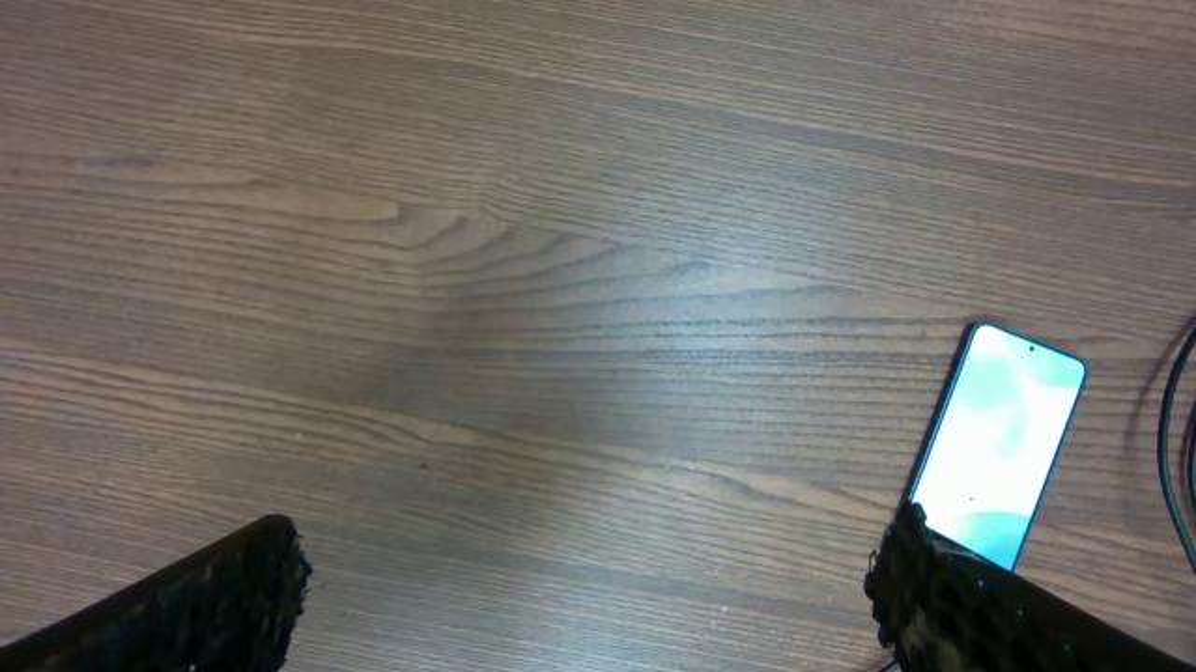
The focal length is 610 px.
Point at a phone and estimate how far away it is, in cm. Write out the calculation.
Position in the image: (1011, 394)
Edge pixels: (935, 423), (1052, 467)
Size in pixels = sqrt((1052 - 935)**2 + (467 - 423)**2) = 125 px
True size ~ 7.7 cm
Depth = focal length * true size / size in pixels = 610 * 7.7 / 125 = 37.6 cm
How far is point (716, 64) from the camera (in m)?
0.366
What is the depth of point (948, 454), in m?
0.361
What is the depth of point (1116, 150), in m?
0.373
